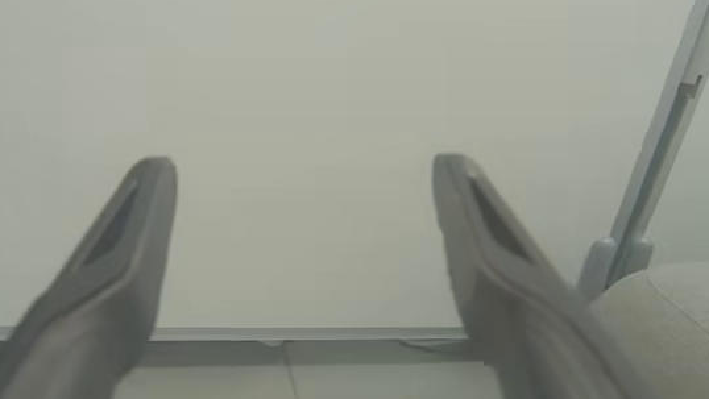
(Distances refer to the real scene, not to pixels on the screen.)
Point x=591, y=103 and point x=459, y=1 sit about 24.8 cm from each other.
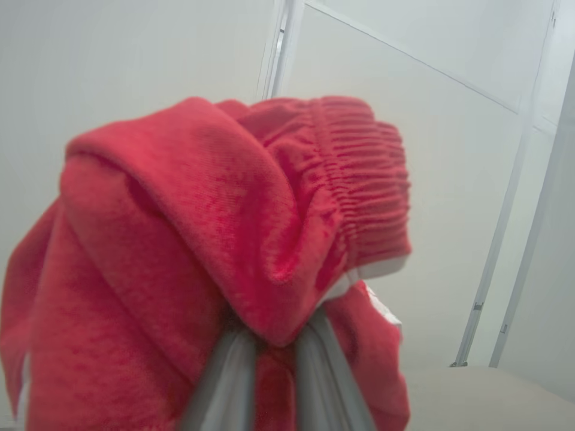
Point x=510, y=276 and point x=420, y=275 sit about 31.6 cm from each other.
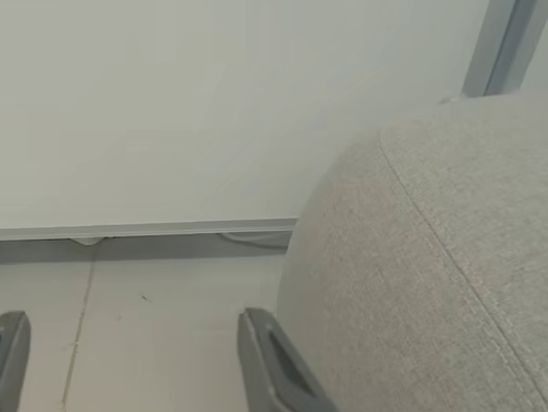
The pale partition panel seen at x=32, y=51 and point x=124, y=297 sit about 31.8 cm from each other.
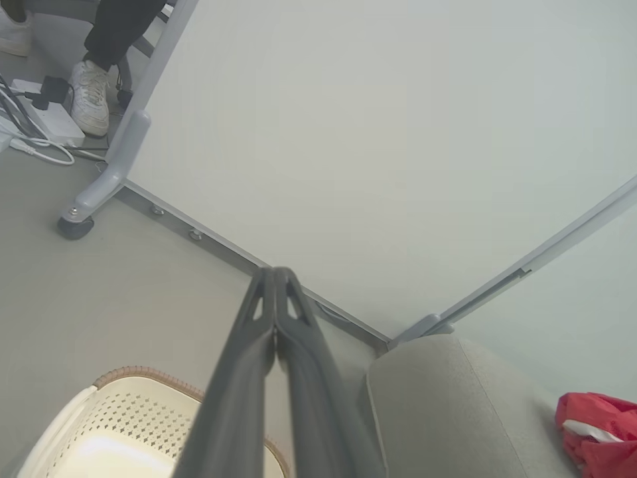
Point x=581, y=369 and point x=166, y=322 sit about 135.2 cm from each other.
